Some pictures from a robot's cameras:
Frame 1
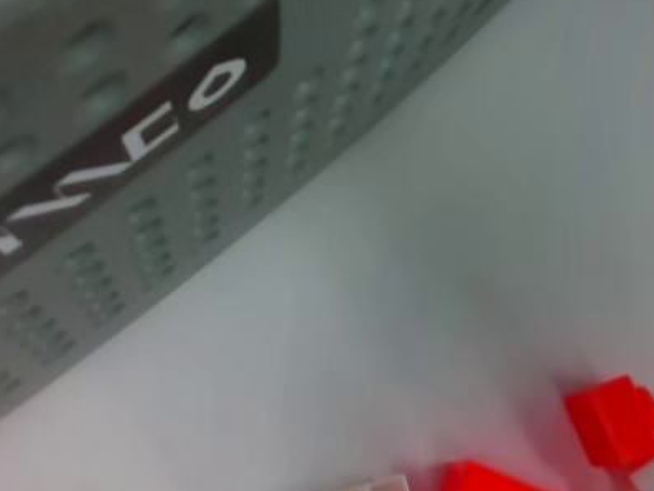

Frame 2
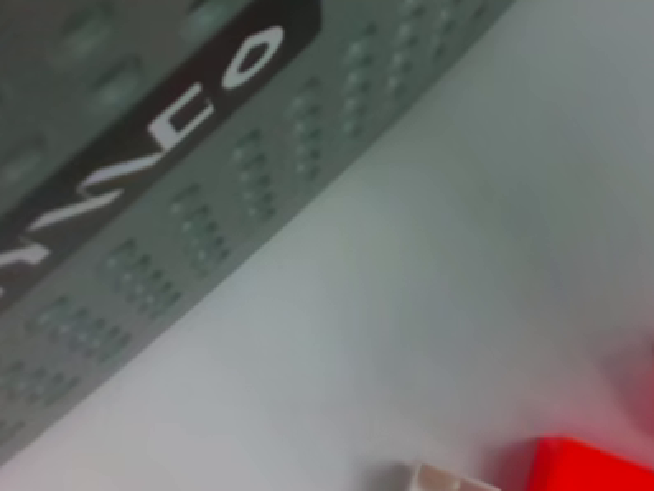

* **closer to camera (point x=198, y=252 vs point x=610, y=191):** Point x=198, y=252
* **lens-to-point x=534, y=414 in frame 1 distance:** 21 centimetres
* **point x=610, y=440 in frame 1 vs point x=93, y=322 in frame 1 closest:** Point x=93, y=322 in frame 1
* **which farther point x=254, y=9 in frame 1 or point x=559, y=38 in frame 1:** Point x=559, y=38 in frame 1
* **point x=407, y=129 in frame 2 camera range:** 20 centimetres
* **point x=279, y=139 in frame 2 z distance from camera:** 13 centimetres
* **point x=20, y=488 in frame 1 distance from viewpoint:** 20 centimetres
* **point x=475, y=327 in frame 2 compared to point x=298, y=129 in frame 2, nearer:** Point x=298, y=129 in frame 2
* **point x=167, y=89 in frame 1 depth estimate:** 10 centimetres
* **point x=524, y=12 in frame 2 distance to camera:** 21 centimetres
